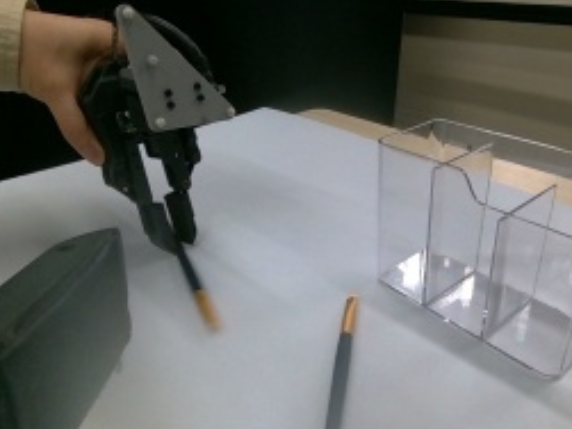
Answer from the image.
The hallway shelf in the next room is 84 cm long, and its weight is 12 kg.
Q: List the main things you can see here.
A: Hand, black gripper, two dark sticks with orange-tan ends, clear divided container, dark grey object, white table
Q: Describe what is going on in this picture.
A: A hand is holding a black gripper that grasps a thin dark stick with an orange-tan end over a white table, with a similar stick and a clear divided container nearby.
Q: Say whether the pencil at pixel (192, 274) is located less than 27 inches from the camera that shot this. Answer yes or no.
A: yes
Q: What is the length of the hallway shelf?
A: 84 cm
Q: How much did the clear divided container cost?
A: Can't tell from the photo
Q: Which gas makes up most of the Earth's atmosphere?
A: Nitrogen
